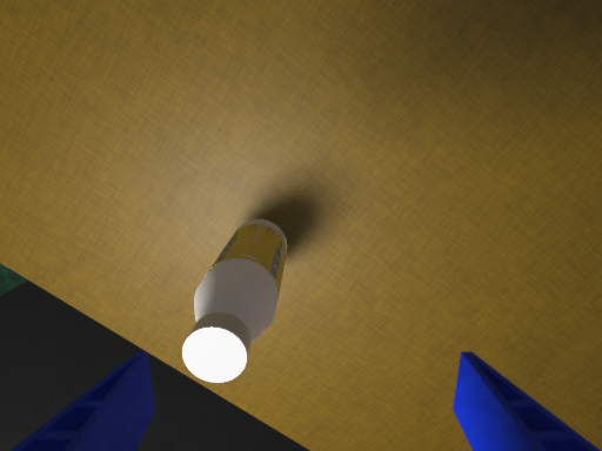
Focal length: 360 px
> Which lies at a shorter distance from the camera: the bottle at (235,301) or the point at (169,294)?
The bottle at (235,301).
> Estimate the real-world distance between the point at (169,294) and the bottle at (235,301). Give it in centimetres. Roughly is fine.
17 centimetres.
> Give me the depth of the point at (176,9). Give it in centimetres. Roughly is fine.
26 centimetres.
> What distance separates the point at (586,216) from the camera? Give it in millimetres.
292 millimetres.
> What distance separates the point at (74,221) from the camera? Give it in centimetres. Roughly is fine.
31 centimetres.
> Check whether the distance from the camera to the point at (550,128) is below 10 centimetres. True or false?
False.
